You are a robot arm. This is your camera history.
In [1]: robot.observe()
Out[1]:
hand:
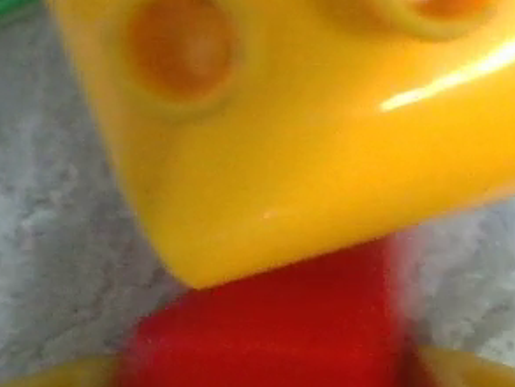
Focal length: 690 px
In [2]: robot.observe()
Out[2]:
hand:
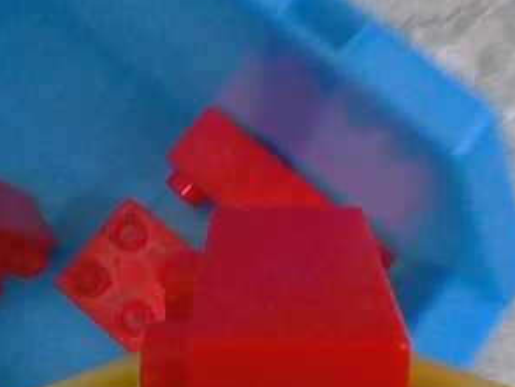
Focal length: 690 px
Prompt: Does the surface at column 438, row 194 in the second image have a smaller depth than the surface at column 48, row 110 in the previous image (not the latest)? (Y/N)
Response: N

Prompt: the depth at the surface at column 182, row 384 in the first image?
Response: 8 cm

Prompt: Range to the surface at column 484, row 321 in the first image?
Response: 9 cm

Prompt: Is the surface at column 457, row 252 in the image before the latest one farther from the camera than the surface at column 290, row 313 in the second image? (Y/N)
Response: Y

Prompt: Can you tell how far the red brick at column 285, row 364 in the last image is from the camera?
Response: 6 cm

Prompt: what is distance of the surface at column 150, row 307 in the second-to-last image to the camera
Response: 9 cm

